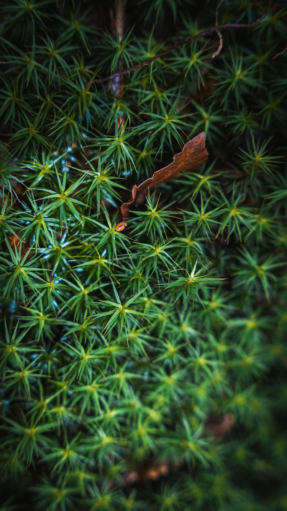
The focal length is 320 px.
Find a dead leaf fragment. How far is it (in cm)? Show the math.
Location: (171, 171)
Edge pixels: (120, 210), (204, 143)
Span in the image = √((204 - 120)² + (210 - 143)²) = 107 px
Actual span ≈ 3.2 cm
Distance = focal length × actual span / span in the image = 320 × 3.2 / 107 = 9.6 cm
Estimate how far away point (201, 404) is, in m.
0.12
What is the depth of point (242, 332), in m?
0.12
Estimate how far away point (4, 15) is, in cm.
9.5
